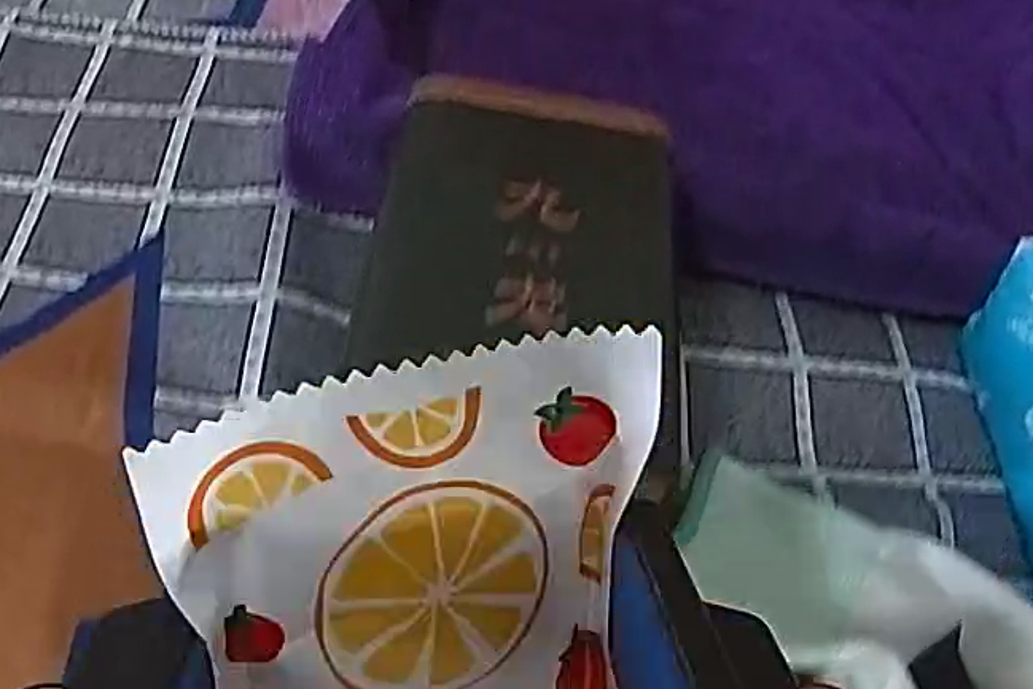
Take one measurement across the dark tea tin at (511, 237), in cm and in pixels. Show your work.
Actual size ≈ 7.6 cm
Opposite edges: (375, 219), (673, 260)
Apparent size = √((673 − 375)² + (260 − 219)²) = 301 px
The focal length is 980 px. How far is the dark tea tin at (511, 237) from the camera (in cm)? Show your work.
Depth = focal length × actual size ÷ apparent size = 980 × 7.6 ÷ 301 = 24.7 cm
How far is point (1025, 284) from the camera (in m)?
0.270
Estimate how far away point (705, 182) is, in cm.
29.9
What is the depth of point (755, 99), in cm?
37.8
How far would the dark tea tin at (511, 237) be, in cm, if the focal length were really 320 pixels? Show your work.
Depth = focal length × actual size ÷ apparent size = 320 × 7.6 ÷ 301 = 8.1 cm
